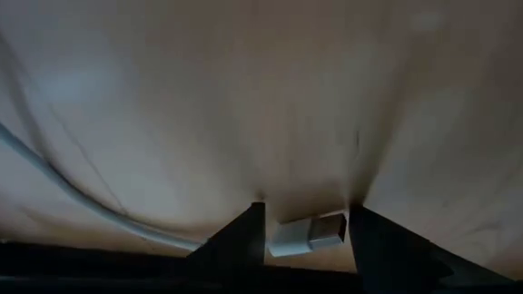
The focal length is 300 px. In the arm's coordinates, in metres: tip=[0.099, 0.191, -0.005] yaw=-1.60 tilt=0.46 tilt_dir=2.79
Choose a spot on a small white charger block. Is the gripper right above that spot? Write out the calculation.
Small white charger block: pixel (305, 235)
Where the gripper would land: (306, 204)
Gap right in the picture ~ 0.001 m
Gap up in the picture ~ -0.005 m
Picture right, in the arm's axes = (cos(yaw), sin(yaw)) = (cos(-1.60), sin(-1.60)) = (-0.029, -1.000)
Picture up, in the arm's axes = (-sin(yaw), cos(yaw)) = (1.000, -0.029)
Move = gap right * picture right + gap up * picture up = 0.001 * (-0.029, -1.000) + (-0.005) * (1.000, -0.029) = (-0.005, -0.001) m
New position = tip + move = (0.099, 0.191) + (-0.005, -0.001) = (0.094, 0.190) m
Length of the move = sqrt((-0.005)**2 + (-0.001)**2) = 0.005 m
Lined up (within 0.02 m)? 0.005 < 0.02, so yes
